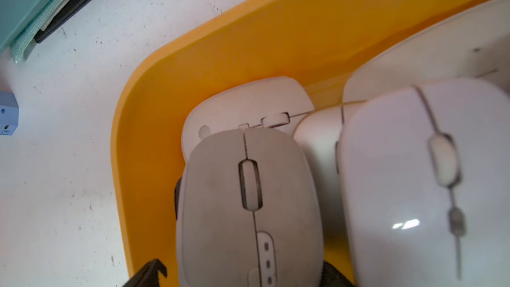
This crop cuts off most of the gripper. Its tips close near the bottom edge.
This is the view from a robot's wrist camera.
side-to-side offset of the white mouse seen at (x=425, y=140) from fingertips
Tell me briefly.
Around 2.3 in to the right.
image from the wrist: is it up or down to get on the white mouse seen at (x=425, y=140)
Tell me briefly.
Up, in the camera frame.
